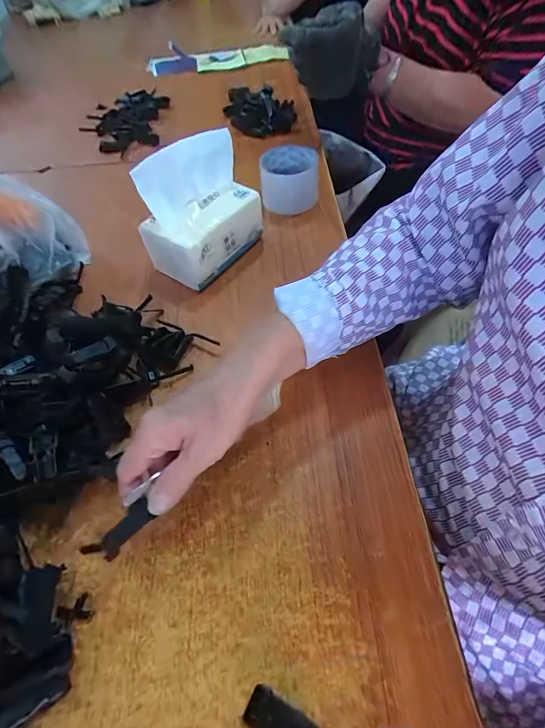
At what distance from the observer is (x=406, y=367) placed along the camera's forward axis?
47.7 cm

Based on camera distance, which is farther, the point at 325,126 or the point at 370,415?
the point at 325,126

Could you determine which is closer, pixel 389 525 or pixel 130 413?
pixel 389 525

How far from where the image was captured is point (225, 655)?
253 mm

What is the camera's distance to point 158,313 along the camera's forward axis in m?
0.427

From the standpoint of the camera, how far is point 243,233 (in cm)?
46.1

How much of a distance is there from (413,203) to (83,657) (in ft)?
1.400

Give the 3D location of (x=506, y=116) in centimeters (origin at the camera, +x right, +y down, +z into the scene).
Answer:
(15.4, -16.3, 23.7)

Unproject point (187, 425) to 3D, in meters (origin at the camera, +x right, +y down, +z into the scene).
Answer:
(-0.060, 0.044, 0.253)

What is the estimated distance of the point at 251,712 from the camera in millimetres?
230

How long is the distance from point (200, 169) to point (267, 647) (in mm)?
466

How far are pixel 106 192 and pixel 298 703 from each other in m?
0.762

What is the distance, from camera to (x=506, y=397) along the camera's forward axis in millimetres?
250

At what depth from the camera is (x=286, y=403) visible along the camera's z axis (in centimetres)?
36.0

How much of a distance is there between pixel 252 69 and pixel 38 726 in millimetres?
1137

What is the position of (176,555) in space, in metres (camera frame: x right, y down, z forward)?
(-0.077, 0.154, 0.289)

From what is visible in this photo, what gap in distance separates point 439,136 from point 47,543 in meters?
0.876

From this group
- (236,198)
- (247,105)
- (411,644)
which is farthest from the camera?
(247,105)

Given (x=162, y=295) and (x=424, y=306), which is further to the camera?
(x=162, y=295)

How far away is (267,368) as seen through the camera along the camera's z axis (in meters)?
0.275

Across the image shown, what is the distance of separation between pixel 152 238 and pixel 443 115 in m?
0.600

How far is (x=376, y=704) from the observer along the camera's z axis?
0.765 ft

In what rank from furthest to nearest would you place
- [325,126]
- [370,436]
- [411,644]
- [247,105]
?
[325,126] > [247,105] > [370,436] > [411,644]
